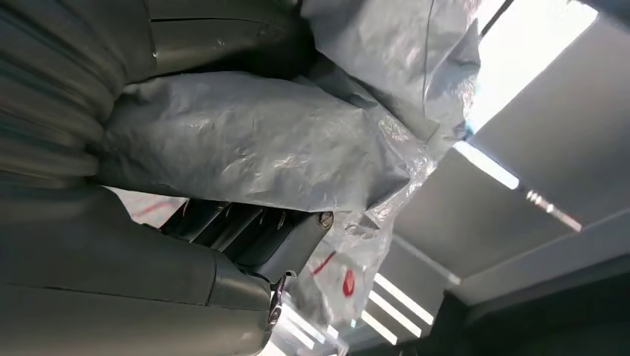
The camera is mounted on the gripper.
Checking: how far is the point at x=568, y=311 from my camera right now in meters?
The depth is 1.42 metres.

camera to the point at x=593, y=295 distance pls
Use meters.
Looks like 1.36 metres.

If you measured straight from the point at x=568, y=311 to the point at x=593, y=295 with a ruler, what would you get in meters?
Roughly 0.12 metres in a straight line.

